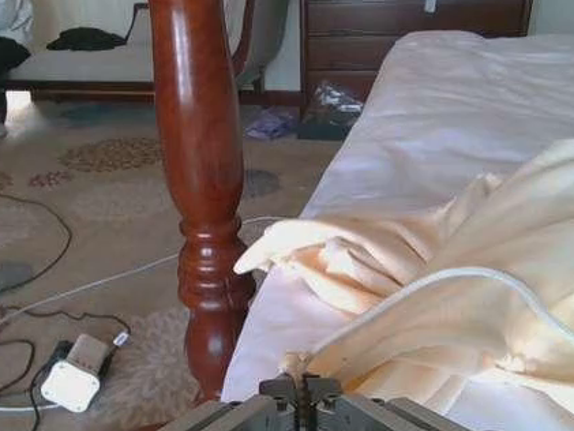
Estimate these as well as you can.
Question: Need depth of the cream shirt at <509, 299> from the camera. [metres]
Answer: About 0.254 m

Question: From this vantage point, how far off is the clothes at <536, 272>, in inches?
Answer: About 10.4 in

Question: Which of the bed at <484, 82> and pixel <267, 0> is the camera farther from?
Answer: Pixel <267, 0>

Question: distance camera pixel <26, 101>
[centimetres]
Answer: About 397.5 cm

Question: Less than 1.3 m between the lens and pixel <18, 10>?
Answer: No

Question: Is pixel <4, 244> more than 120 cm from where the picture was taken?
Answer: Yes

